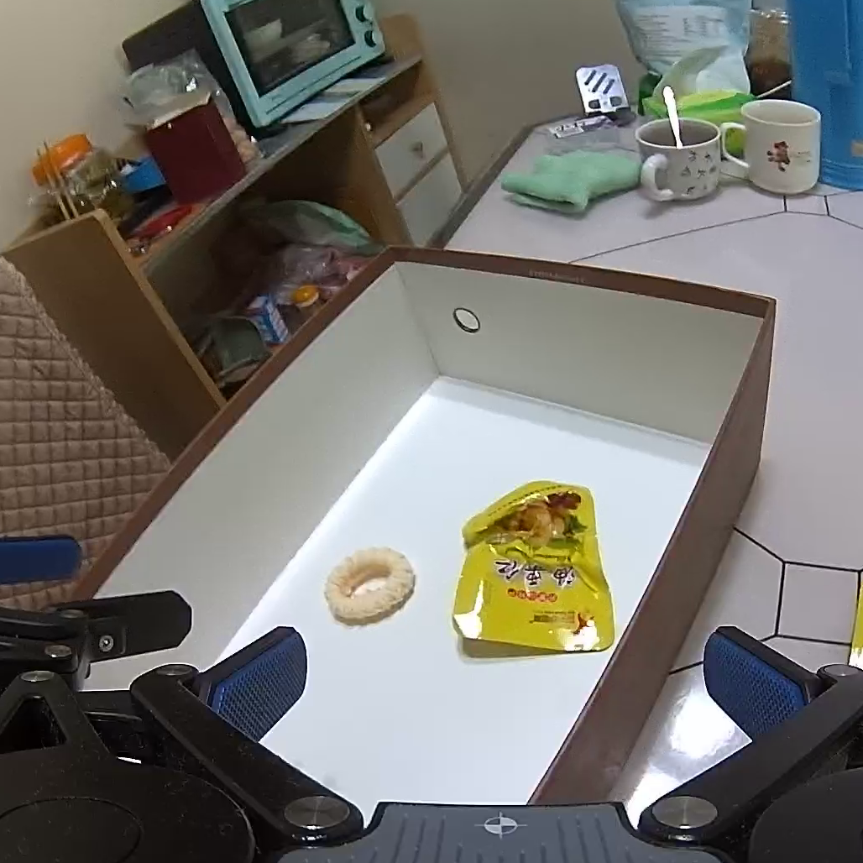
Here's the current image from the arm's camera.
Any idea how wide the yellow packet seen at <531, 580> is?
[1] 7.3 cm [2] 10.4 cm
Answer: [1]
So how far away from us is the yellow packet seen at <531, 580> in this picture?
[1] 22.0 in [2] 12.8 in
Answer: [2]
